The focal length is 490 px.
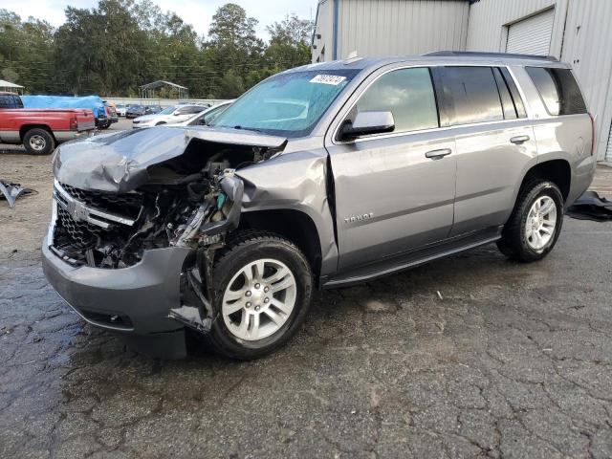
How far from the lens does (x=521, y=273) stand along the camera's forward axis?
4.45 metres

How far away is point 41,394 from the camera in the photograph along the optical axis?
8.80 feet

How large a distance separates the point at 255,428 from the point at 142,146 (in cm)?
169

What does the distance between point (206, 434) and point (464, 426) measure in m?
1.24

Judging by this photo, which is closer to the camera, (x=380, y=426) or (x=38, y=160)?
(x=380, y=426)

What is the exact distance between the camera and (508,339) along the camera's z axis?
322 cm

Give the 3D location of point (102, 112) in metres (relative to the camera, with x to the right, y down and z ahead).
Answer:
(-9.24, -5.32, 22.33)

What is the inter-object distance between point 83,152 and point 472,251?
3820 mm

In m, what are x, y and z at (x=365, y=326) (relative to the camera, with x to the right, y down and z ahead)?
(0.42, 0.68, 3.45)

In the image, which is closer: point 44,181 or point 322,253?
point 322,253

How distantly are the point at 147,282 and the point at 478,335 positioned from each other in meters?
2.16

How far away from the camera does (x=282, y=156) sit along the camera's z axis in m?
2.97

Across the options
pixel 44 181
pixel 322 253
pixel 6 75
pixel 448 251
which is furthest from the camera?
pixel 6 75

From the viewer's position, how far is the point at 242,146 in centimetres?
289

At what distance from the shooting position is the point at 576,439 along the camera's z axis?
2273mm

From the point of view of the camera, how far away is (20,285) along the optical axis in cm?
427

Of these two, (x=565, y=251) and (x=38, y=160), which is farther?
(x=38, y=160)

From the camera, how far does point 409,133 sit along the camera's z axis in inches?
139

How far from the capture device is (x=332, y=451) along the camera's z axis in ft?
7.28

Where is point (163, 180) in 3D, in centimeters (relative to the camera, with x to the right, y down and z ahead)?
(-81, -28, 281)

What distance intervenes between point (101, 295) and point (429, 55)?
298cm

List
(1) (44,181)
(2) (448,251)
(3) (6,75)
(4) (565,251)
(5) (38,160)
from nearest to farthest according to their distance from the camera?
(2) (448,251), (4) (565,251), (1) (44,181), (5) (38,160), (3) (6,75)

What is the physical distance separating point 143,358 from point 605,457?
8.19 ft
